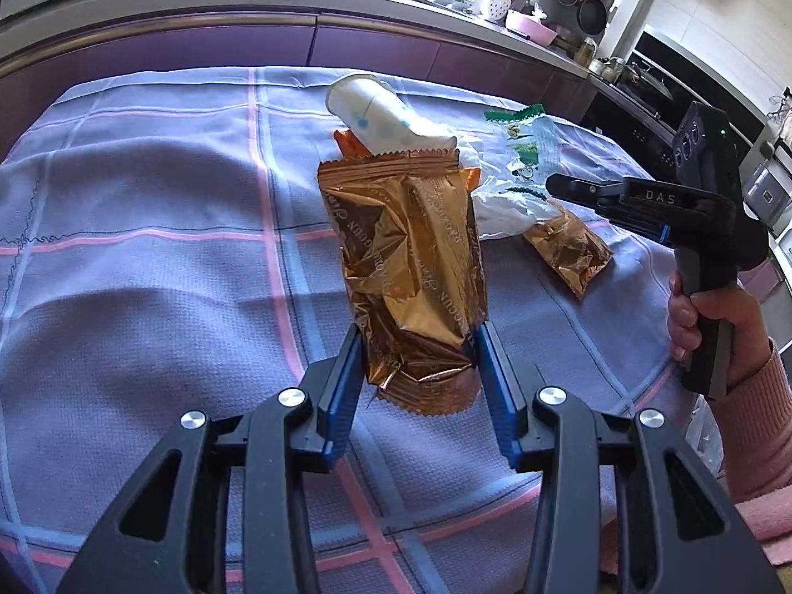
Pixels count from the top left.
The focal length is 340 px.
Could a parallel gripper set to 20 millimeters close around the gold foil wrapper @ (399, 211)? Answer: No
Please tell me the depth of the gold foil wrapper @ (399, 211) as seen from the camera. No need to be exact. Answer: 116 millimeters
